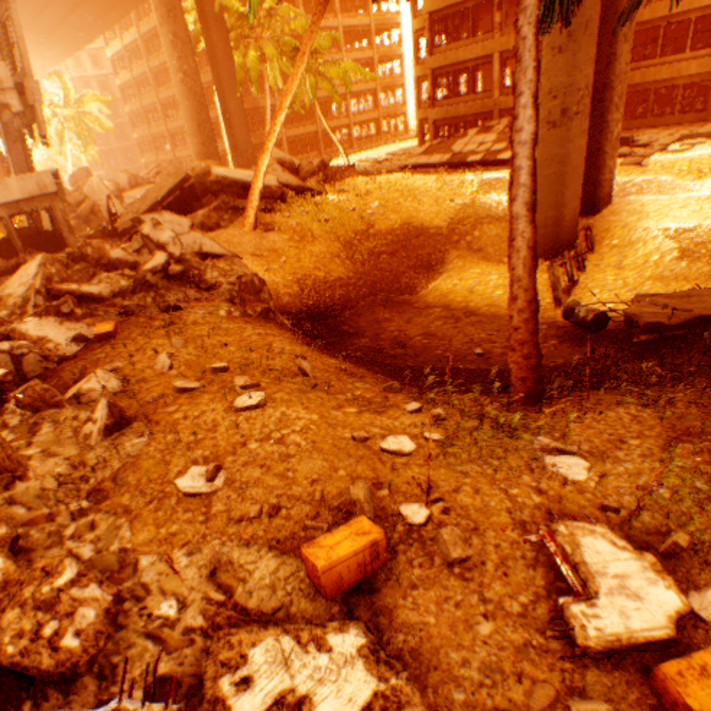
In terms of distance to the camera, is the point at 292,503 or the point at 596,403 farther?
the point at 596,403

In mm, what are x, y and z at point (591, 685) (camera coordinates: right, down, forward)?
(1767, 2501, 3506)

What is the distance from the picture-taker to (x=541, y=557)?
4.43 m

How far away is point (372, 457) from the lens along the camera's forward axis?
569 cm

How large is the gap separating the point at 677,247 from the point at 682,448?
12.2 m

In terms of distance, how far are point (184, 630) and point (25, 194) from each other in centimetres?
1618

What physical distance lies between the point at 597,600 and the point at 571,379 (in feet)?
20.2

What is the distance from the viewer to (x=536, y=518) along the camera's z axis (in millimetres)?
4798

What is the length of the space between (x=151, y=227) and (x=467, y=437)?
11.2 metres

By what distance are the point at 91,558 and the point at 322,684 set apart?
2995 millimetres

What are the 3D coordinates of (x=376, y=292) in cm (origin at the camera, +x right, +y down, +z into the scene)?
(68, -220, 1700)

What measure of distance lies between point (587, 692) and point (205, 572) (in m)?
3.35

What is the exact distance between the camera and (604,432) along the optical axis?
621 centimetres

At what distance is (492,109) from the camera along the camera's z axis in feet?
102

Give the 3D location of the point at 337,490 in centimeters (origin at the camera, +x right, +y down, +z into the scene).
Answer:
(-22, 156, 521)

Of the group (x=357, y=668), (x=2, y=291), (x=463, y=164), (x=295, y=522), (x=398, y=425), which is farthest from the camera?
(x=463, y=164)

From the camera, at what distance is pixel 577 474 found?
17.4ft

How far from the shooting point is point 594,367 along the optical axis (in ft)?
32.1

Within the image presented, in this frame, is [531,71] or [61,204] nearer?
[531,71]

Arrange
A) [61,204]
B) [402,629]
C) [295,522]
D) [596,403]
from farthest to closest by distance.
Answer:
[61,204] → [596,403] → [295,522] → [402,629]

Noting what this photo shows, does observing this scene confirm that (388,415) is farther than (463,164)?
No

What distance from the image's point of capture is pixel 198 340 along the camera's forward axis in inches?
367

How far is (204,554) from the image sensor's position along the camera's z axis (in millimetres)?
4573
